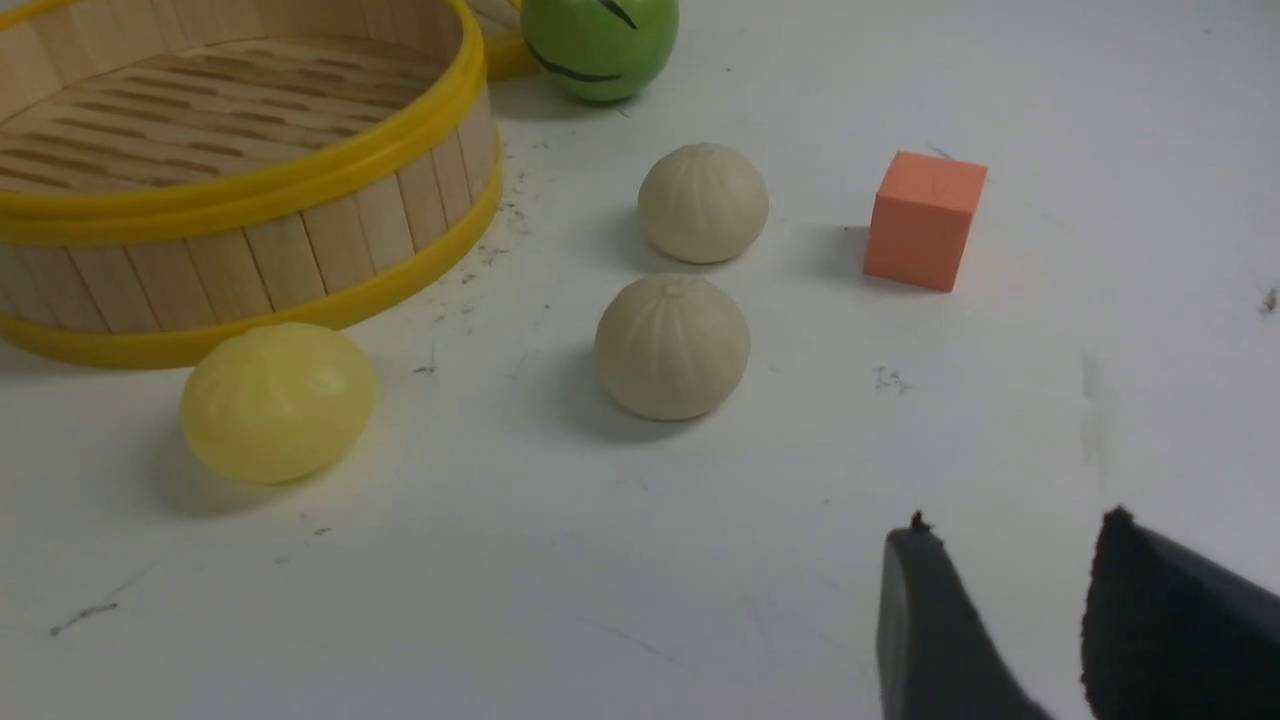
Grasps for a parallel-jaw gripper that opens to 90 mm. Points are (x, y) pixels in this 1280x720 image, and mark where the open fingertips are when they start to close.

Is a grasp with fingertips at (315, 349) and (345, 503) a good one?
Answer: Yes

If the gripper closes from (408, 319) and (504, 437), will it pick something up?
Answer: No

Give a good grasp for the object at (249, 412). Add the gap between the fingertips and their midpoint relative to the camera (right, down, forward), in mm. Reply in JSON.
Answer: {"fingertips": [[180, 445], [379, 455]], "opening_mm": 63, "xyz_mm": [-116, 22, 277]}

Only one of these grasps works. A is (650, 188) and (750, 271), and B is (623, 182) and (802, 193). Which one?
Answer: A

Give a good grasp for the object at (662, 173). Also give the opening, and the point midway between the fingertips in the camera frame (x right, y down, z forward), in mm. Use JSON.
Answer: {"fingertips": [[610, 216], [799, 228]], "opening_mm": 75, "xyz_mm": [18, -61, 361]}

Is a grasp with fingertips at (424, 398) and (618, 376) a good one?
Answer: No

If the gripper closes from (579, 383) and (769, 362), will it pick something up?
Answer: Yes

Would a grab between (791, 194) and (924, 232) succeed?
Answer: No

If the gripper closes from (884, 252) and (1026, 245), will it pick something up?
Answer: No

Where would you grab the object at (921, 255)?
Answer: [[848, 229], [998, 258]]

